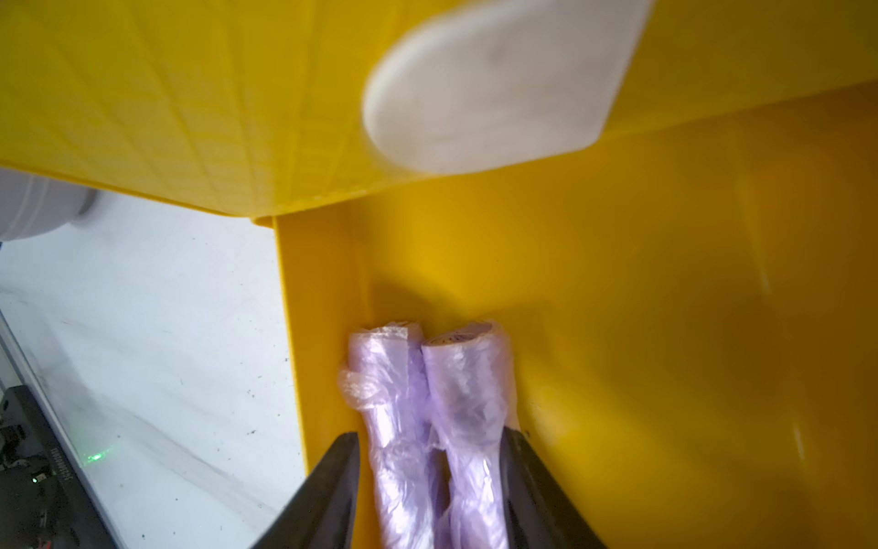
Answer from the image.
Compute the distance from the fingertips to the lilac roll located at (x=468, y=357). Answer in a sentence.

The lilac roll located at (x=468, y=357) is located 1.4 inches from the end effector's fingertips.

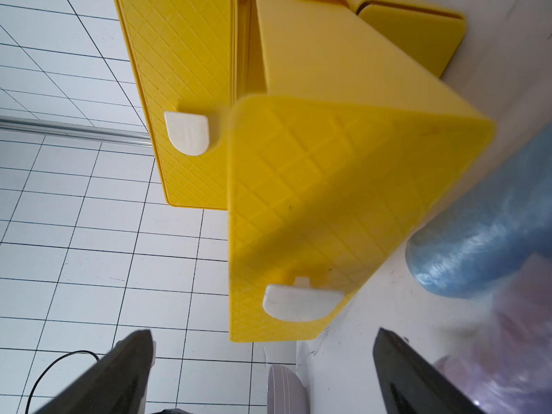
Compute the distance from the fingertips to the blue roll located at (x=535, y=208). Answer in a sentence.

The blue roll located at (x=535, y=208) is located 4.2 inches from the end effector's fingertips.

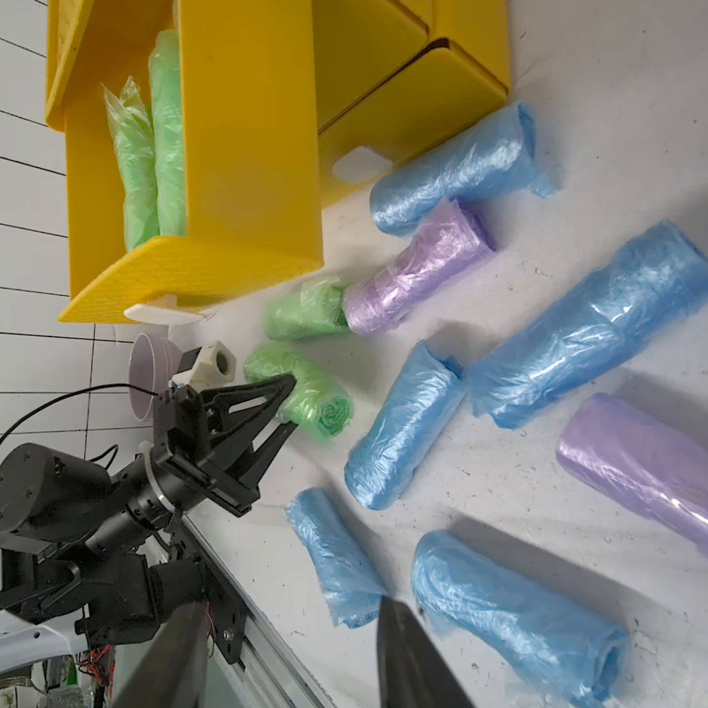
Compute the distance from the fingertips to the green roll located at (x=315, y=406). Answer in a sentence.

The green roll located at (x=315, y=406) is located 9.3 inches from the end effector's fingertips.

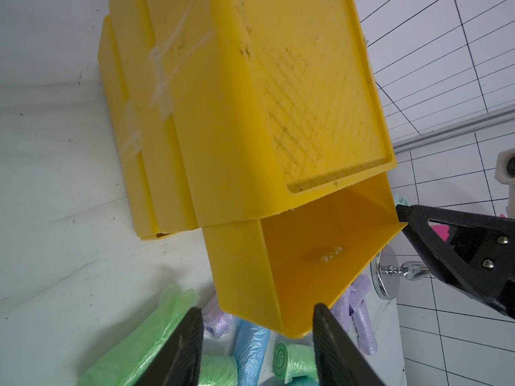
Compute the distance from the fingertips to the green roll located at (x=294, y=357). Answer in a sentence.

The green roll located at (x=294, y=357) is located 12.5 inches from the end effector's fingertips.

